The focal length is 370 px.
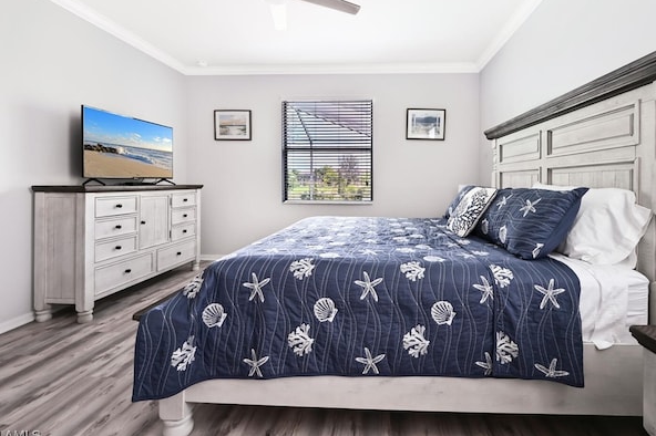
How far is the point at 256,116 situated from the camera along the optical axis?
4752 millimetres

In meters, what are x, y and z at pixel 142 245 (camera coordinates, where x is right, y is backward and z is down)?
(-1.69, -3.34, 0.25)

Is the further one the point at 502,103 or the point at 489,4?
the point at 502,103

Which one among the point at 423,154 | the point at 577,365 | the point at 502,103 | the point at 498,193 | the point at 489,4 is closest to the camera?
the point at 577,365

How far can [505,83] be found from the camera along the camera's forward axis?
3.66 meters

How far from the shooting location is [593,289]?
1.45 metres

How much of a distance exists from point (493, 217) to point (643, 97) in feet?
2.70

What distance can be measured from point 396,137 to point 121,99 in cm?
308

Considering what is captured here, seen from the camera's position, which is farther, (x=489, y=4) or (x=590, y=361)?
(x=489, y=4)

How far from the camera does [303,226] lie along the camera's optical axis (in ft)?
9.13

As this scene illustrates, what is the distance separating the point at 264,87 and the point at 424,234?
3.24 meters

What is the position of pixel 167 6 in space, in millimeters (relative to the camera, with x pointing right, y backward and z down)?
(-1372, -3113, -1817)

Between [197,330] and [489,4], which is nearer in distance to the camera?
[197,330]

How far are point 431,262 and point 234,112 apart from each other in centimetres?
395

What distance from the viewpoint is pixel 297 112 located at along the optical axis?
4.75m

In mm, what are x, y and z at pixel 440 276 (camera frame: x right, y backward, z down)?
(439, -1463, 227)

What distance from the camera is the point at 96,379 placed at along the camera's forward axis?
190 cm

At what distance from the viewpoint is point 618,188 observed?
1.78 meters

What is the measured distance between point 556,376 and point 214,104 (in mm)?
4617

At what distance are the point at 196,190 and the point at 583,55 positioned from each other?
380 cm

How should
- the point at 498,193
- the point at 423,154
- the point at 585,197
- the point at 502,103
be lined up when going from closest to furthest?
the point at 585,197 → the point at 498,193 → the point at 502,103 → the point at 423,154

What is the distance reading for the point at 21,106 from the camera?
2.61m

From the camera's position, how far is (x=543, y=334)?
1.42 meters
